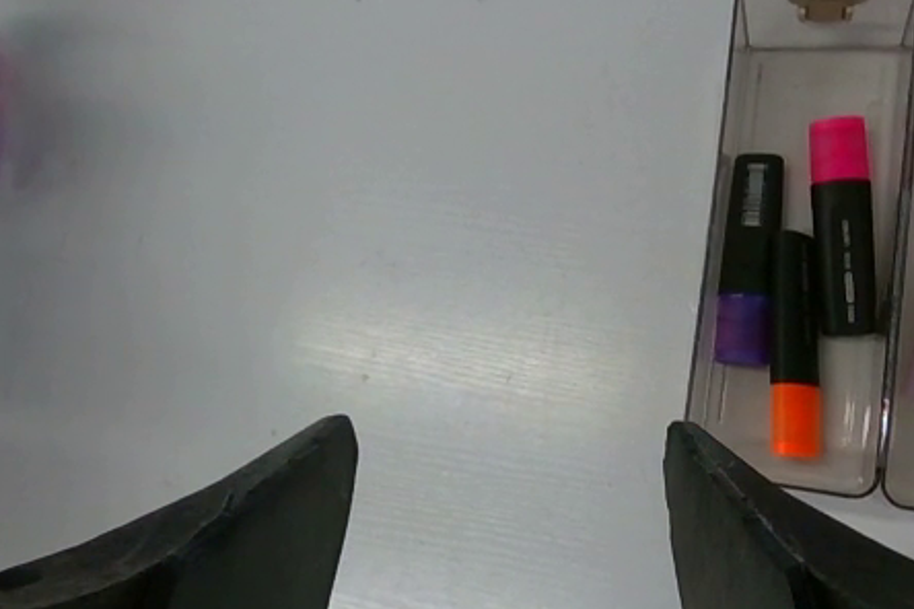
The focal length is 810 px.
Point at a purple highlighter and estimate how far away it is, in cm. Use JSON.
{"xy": [754, 223], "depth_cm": 39.1}
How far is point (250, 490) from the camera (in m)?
0.104
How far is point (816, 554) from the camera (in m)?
0.085
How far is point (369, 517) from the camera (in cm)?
43.8
